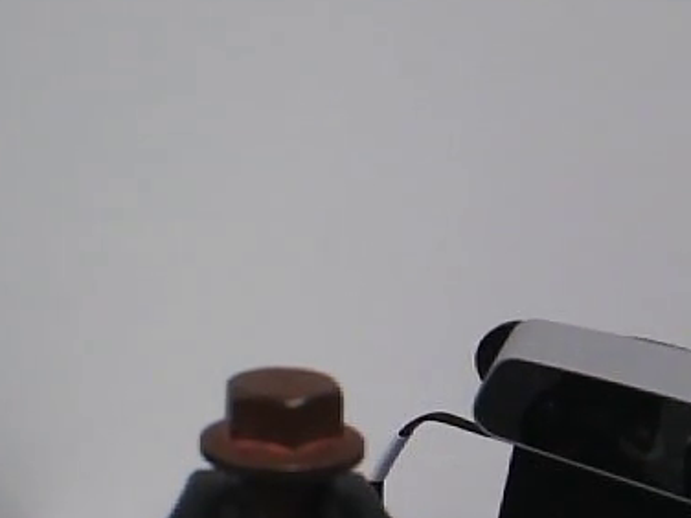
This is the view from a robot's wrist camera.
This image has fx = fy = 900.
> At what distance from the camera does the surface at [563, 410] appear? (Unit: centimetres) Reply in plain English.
Measured from the camera, the surface at [563, 410] is 20.0 centimetres away.
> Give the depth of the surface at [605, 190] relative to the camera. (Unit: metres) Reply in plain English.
The surface at [605, 190] sits 0.550 metres from the camera.
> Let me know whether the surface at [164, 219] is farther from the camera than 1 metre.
No
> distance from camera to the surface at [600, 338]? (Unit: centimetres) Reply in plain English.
From where the picture was taken, the surface at [600, 338] is about 20.4 centimetres away.
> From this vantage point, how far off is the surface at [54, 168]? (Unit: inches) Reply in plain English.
The depth of the surface at [54, 168] is 24.9 inches.
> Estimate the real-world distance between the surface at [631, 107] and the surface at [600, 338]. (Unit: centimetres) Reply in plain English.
Taking depth into account, the surface at [631, 107] and the surface at [600, 338] are 36.3 centimetres apart.
